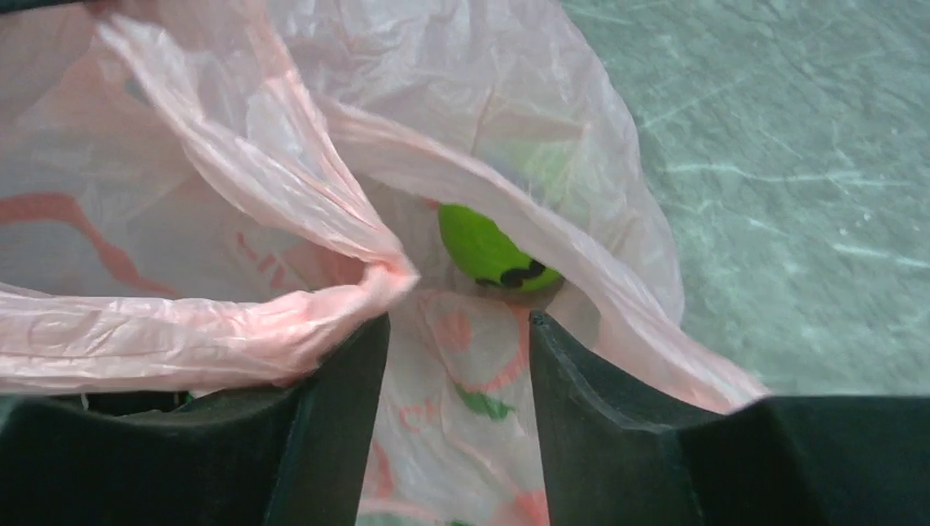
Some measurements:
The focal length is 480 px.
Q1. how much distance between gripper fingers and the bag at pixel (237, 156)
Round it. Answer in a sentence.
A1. The gap between the jaw tips and the bag is about 8 cm.

